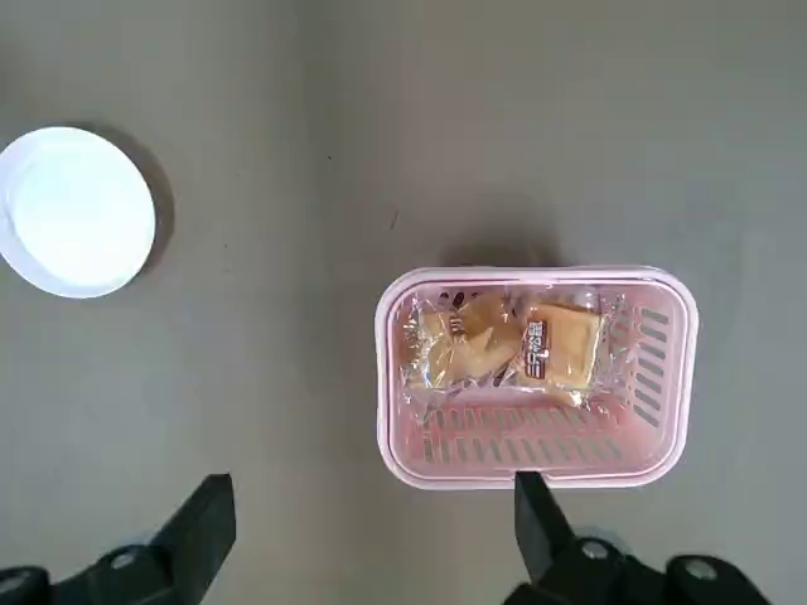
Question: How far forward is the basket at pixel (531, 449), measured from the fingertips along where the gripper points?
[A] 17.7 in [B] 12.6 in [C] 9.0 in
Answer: [B] 12.6 in

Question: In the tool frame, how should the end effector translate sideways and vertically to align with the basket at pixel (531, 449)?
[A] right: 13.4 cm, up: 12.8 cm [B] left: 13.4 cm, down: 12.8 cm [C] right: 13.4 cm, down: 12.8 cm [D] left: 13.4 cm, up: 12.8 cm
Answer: [C] right: 13.4 cm, down: 12.8 cm

